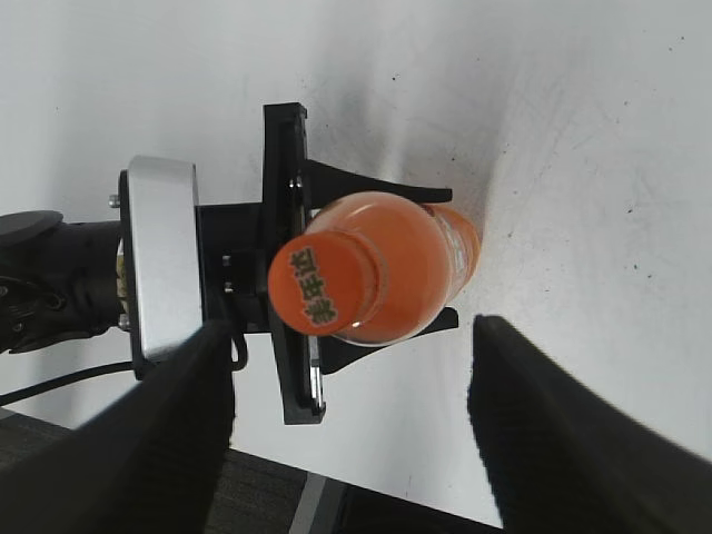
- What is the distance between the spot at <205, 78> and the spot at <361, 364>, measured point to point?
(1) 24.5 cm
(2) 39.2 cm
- (1) 24.5 cm
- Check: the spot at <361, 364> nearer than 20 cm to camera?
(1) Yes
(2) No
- (2) No
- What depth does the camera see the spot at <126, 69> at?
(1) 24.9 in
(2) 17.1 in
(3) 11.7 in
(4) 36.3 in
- (2) 17.1 in
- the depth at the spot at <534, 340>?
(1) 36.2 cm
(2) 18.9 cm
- (1) 36.2 cm
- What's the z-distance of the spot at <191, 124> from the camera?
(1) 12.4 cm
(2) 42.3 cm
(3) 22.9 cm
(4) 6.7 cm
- (2) 42.3 cm
